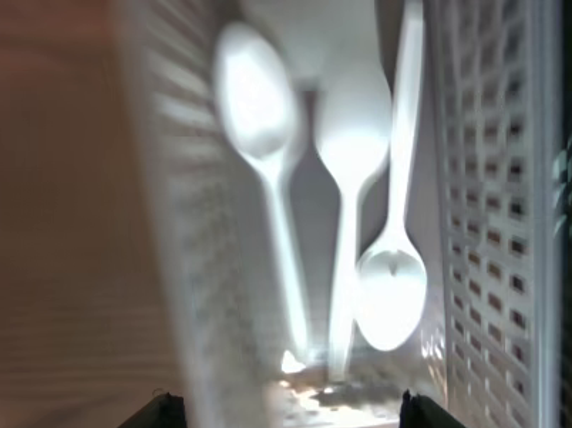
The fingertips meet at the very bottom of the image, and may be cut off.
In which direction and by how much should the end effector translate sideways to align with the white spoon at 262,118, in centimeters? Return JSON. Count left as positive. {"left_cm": 1.2}
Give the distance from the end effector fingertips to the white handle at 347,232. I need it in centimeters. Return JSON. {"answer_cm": 16.0}
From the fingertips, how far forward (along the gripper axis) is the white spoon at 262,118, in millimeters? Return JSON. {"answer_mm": 171}
